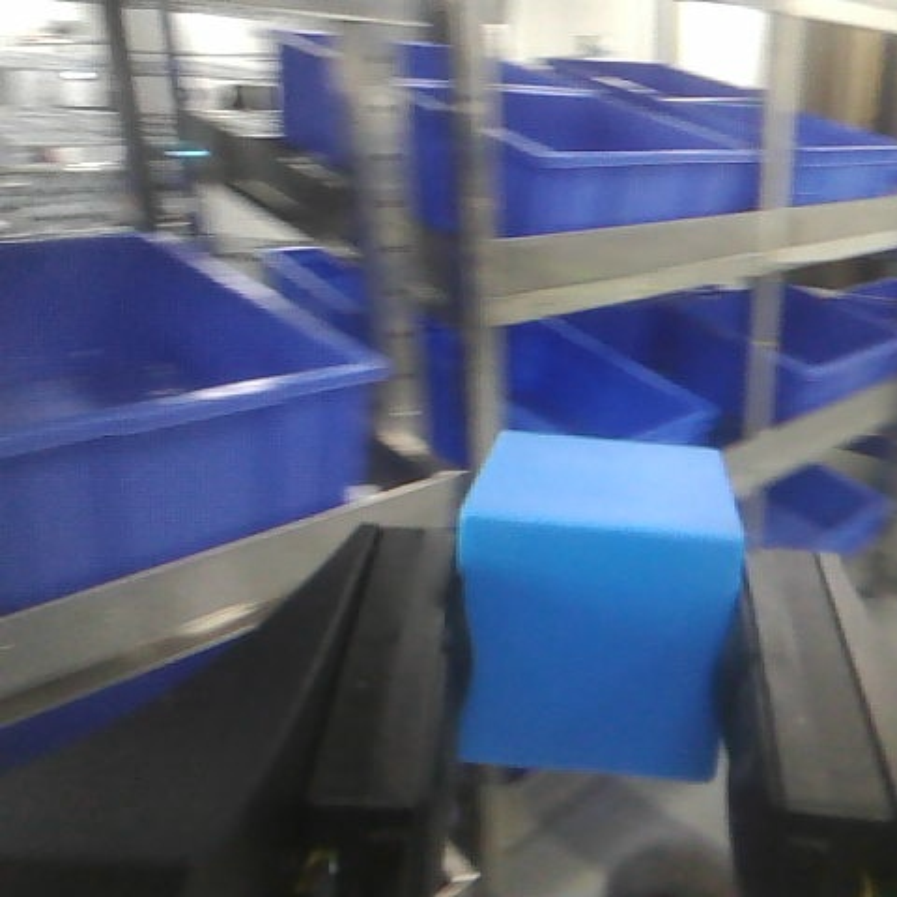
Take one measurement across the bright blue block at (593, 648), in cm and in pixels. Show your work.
Real span ≈ 4.3 cm
Edges: (584, 768), (609, 442)
Apparent span = sqrt((609 - 584)^2 + (768 - 442)^2) = 327 px
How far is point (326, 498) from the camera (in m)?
0.84
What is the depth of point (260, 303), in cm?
94.0
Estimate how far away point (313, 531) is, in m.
0.82
